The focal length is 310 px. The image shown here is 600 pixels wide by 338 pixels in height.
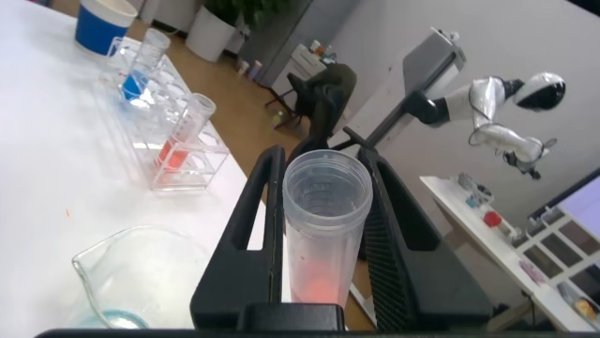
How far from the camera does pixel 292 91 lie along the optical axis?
10.573 ft

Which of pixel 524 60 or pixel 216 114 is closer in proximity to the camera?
pixel 216 114

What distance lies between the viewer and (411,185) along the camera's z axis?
3.112m

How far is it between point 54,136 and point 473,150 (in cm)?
307.8

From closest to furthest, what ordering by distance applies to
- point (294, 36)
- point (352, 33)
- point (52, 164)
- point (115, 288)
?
point (115, 288)
point (52, 164)
point (294, 36)
point (352, 33)

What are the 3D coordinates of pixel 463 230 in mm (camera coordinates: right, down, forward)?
(702, 246, 1279)

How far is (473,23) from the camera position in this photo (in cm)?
277.3

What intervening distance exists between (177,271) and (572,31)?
335.1 cm

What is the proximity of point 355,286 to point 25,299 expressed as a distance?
1.687m

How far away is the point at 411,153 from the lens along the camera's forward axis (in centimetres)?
308.2

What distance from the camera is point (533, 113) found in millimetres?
2496

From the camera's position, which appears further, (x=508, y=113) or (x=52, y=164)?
(x=508, y=113)

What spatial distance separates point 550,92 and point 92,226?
6.496 feet

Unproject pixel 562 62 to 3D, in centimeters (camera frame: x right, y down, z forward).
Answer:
(212.1, -87.8, 241.4)

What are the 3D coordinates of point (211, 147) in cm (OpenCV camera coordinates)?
(-10.8, -3.0, 38.2)

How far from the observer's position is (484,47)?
2725mm

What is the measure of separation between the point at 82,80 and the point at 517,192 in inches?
120.26

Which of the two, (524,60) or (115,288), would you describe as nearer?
(115,288)

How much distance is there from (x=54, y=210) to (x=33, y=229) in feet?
0.086

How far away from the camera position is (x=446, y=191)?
1521mm

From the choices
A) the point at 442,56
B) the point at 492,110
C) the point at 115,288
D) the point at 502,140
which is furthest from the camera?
the point at 442,56

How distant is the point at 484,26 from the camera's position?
272.5cm

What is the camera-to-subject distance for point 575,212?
204.9cm
